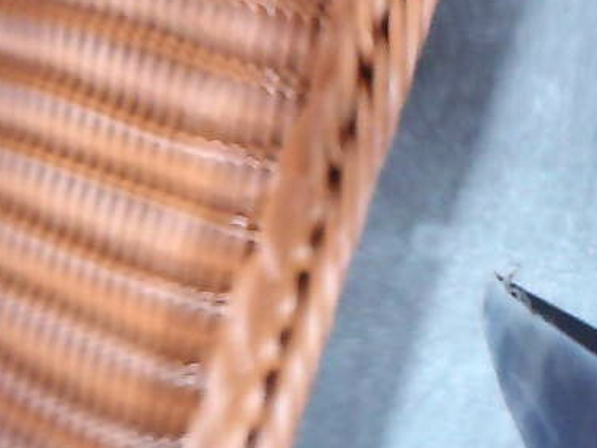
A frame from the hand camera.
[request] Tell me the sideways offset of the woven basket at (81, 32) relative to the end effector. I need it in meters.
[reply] From here, 0.054 m to the left.
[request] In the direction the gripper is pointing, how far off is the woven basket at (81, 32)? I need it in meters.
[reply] About 0.109 m.
